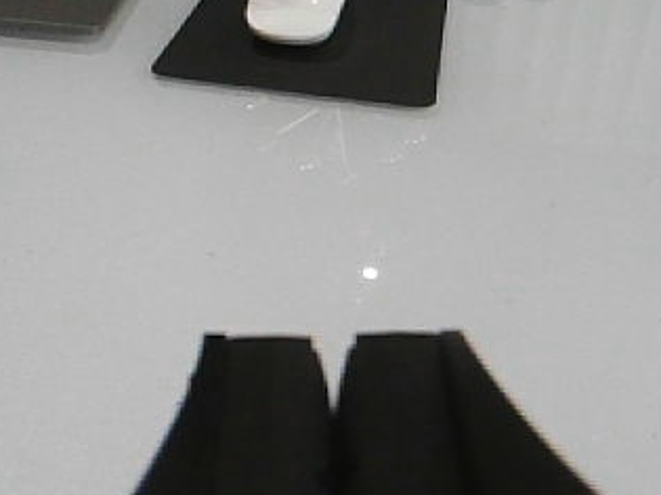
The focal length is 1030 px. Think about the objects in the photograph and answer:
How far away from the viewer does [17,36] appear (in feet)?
2.004

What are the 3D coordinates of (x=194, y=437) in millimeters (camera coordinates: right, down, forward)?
(-12, 17, 96)

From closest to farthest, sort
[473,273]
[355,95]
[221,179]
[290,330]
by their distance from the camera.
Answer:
[290,330], [473,273], [221,179], [355,95]

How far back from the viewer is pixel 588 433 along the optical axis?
0.371 m

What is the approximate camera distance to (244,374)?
0.354 feet

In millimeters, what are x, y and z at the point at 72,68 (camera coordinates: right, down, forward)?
(-148, -102, 582)

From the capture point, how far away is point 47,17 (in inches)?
24.29

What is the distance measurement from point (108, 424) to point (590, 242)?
23.4cm

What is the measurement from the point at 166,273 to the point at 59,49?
236 millimetres

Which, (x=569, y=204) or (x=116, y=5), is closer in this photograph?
(x=569, y=204)

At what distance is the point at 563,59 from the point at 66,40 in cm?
30.9

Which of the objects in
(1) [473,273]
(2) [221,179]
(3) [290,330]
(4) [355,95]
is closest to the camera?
(3) [290,330]

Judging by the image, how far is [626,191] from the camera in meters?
0.513

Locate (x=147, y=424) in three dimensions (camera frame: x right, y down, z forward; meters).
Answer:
(-0.061, 0.059, 0.356)

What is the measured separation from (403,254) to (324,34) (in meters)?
0.209

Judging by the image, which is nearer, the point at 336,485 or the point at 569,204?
the point at 336,485

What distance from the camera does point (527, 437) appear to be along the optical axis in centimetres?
9.5

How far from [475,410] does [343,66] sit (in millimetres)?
526

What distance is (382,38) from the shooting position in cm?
65.0

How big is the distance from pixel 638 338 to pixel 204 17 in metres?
0.364

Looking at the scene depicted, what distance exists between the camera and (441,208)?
48.7 cm

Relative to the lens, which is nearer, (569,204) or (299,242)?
(299,242)

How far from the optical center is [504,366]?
0.397m
